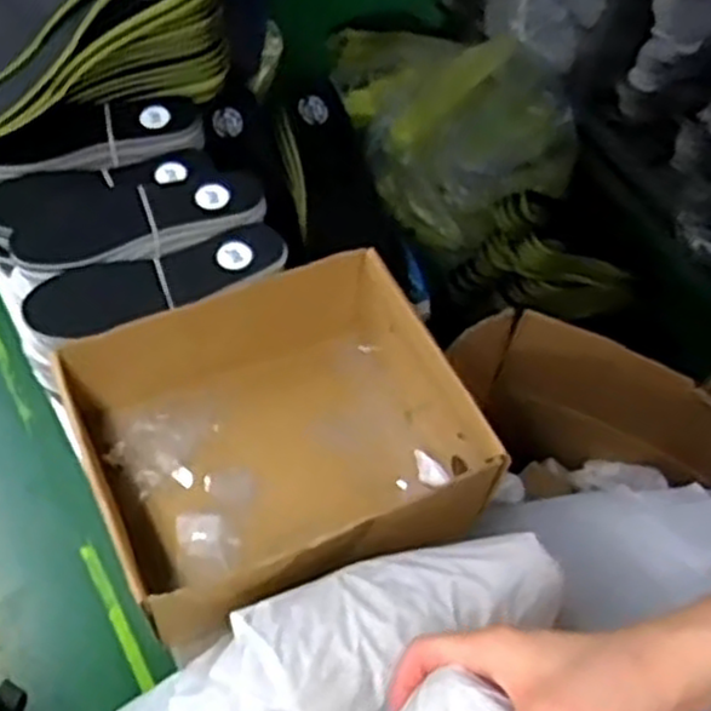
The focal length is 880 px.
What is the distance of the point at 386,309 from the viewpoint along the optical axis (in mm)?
690

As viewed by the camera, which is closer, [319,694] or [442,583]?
[319,694]

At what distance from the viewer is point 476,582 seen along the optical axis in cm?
51.6

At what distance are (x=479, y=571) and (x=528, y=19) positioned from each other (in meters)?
1.488

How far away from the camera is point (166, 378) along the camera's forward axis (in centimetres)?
70.6

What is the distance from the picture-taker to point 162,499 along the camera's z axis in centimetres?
64.8

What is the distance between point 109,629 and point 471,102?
1.249 m

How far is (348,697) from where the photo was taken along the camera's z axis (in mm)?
471

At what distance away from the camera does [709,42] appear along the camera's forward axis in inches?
61.47

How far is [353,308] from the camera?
719mm

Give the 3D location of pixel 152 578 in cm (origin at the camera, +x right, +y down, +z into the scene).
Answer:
(-14.7, 16.1, 61.1)

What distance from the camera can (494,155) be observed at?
164.4cm

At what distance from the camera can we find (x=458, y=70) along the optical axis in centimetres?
173.0

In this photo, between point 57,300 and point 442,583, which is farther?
point 57,300

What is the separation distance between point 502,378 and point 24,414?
67.4 cm

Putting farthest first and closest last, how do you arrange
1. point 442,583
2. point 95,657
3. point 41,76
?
point 41,76 → point 95,657 → point 442,583

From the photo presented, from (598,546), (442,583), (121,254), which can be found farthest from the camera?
(598,546)

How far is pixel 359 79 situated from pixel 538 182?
514mm

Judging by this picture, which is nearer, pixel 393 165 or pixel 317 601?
pixel 317 601

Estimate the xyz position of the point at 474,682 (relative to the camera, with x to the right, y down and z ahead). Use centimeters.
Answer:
(5.5, 15.1, 39.9)

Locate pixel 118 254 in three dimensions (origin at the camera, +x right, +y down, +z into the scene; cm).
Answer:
(-19.1, -8.0, 69.9)

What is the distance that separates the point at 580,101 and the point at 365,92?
1.519 ft

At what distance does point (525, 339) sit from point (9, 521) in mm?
692
